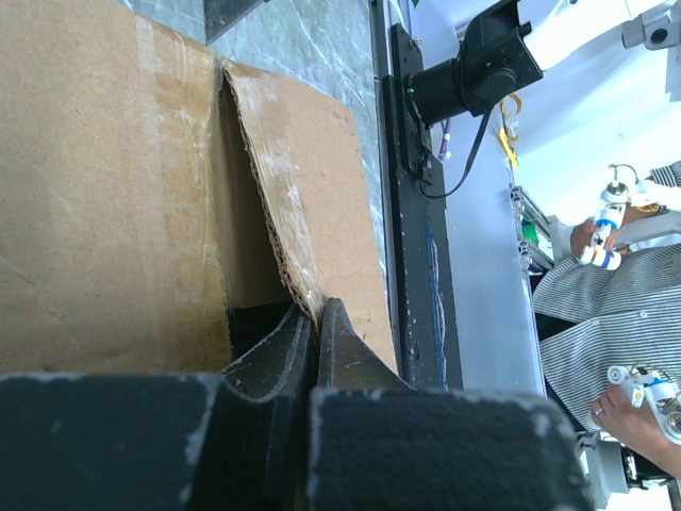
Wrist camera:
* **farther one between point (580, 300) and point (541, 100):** point (541, 100)
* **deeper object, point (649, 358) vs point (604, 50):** point (604, 50)
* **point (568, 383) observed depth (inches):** 36.6
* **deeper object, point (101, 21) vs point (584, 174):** point (584, 174)
